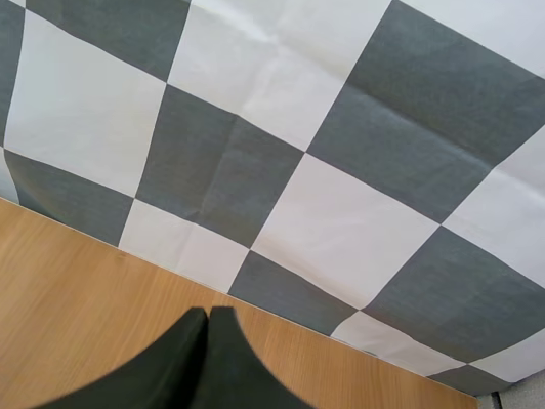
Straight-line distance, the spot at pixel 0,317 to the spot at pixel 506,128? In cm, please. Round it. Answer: 52 centimetres
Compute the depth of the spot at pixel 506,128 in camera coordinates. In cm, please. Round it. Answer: 34 centimetres
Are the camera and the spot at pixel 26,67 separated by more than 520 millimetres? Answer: no
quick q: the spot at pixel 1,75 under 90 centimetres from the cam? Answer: yes
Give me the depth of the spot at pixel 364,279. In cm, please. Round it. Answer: 47 centimetres
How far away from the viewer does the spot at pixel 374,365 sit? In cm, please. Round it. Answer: 55 centimetres
